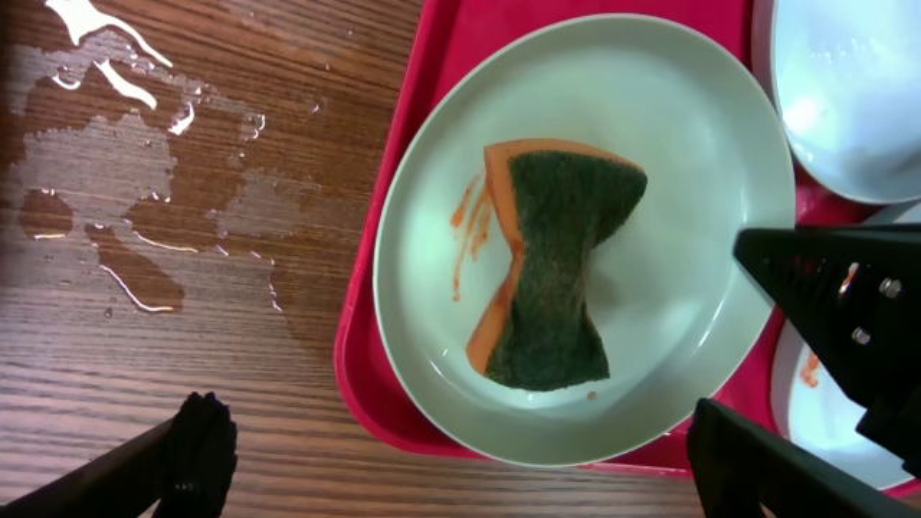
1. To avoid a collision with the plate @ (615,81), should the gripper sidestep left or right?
left
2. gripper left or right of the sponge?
left
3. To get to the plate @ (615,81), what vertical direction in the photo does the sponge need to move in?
up
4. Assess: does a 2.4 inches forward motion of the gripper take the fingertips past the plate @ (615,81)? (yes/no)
no
